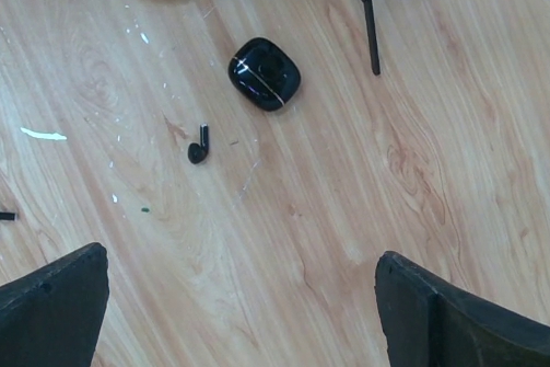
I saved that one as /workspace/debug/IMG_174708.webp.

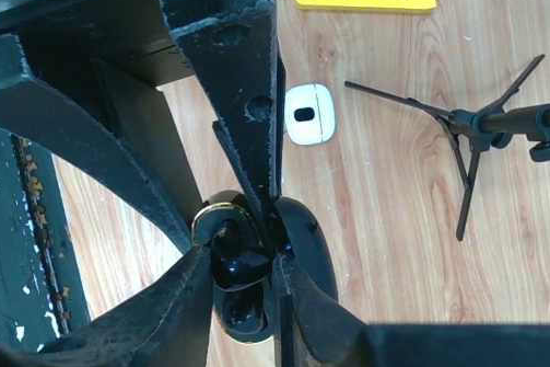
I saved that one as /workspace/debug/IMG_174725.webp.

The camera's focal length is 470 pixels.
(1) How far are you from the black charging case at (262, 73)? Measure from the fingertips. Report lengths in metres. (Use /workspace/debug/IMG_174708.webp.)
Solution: That's about 0.231 meters.
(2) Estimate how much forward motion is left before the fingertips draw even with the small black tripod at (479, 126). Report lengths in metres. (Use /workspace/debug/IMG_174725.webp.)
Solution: Estimated 0.206 meters.
